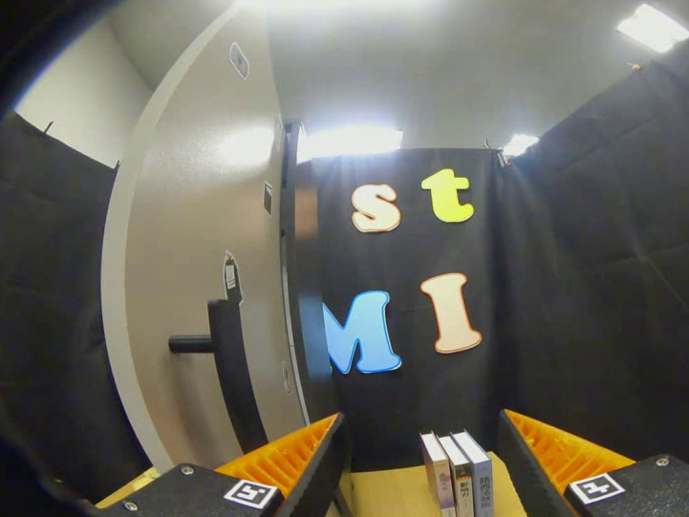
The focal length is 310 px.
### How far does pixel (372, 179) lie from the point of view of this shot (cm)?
I'd say 118.6 centimeters.

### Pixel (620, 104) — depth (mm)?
Looks like 492 millimeters.

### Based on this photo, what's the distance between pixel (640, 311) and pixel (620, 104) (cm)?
Roughly 68.9 centimeters in a straight line.

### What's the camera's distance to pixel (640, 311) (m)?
Somewhere near 0.450 meters.

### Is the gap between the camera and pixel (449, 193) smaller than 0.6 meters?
No

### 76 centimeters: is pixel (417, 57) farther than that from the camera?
Yes

